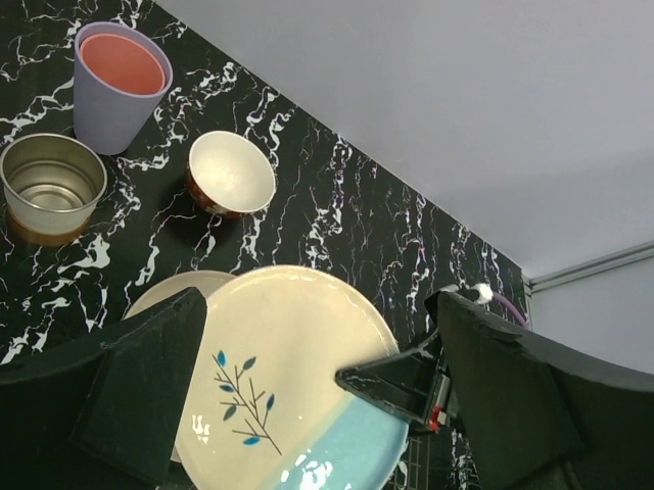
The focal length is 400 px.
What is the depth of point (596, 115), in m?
0.643
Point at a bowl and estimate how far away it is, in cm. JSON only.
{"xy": [230, 176], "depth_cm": 53.2}
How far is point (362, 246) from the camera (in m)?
0.682
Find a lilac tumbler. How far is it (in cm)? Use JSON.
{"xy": [124, 71], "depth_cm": 42.0}
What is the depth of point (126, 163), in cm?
48.2
